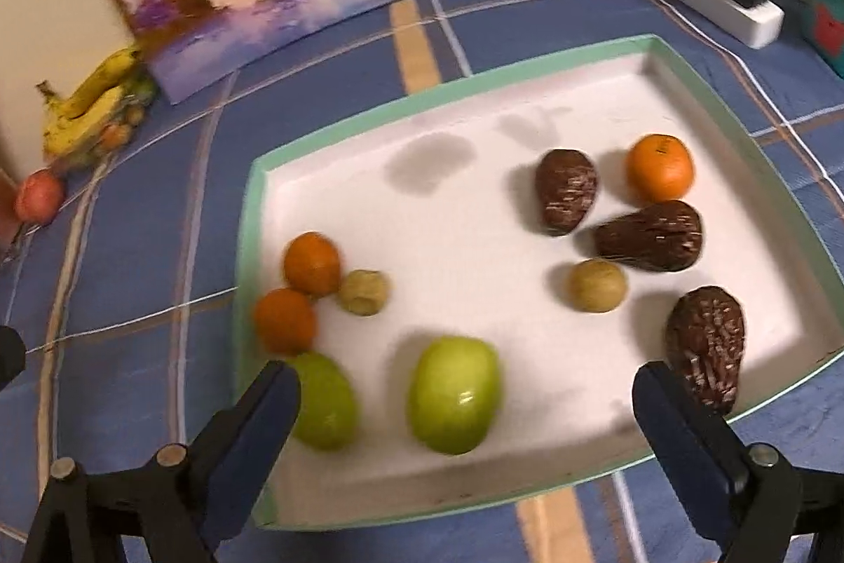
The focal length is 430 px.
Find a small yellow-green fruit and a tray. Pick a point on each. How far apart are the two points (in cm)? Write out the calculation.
Small yellow-green fruit: pixel (596, 285), depth ≈ 18.3 cm
Tray: pixel (420, 186), depth ≈ 26.1 cm
Gap in the image plane ≈ 10.0 cm
Depth gap = 26.1 - 18.3 = 7.8 cm
Total distance = √(gap in the image plane² + depth gap²) = √(10.0² + 7.8²) = 12.7 cm
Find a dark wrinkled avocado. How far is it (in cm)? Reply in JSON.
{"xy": [662, 237], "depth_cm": 18.2}
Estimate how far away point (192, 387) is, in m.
0.226
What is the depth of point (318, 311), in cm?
23.2
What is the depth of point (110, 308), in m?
0.279
